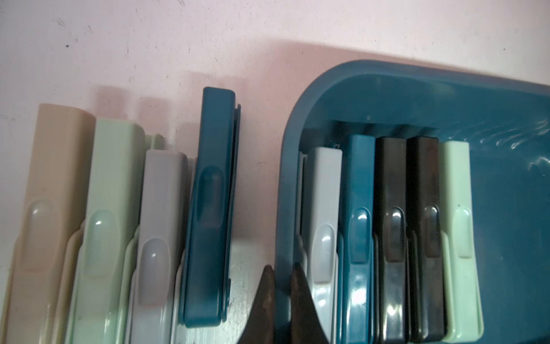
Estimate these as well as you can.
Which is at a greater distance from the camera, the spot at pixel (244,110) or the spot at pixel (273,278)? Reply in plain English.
It would be the spot at pixel (244,110).
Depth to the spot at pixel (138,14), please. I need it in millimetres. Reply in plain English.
Depth: 147 mm.
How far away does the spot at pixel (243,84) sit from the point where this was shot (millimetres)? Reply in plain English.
Roughly 158 mm.
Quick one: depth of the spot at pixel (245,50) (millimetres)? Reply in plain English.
I'd estimate 161 mm.
